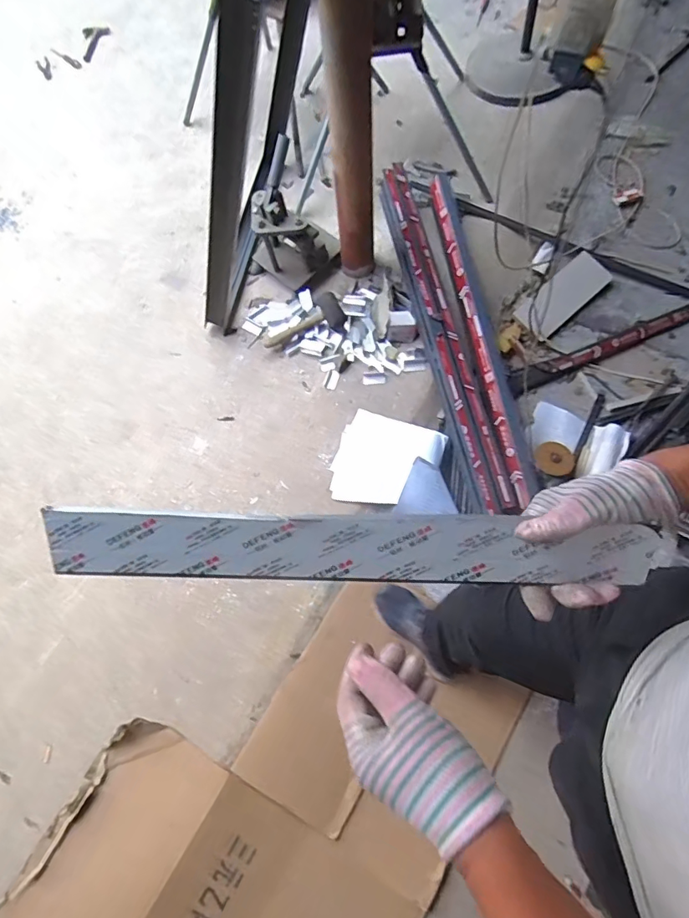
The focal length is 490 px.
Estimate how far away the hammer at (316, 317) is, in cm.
159.4
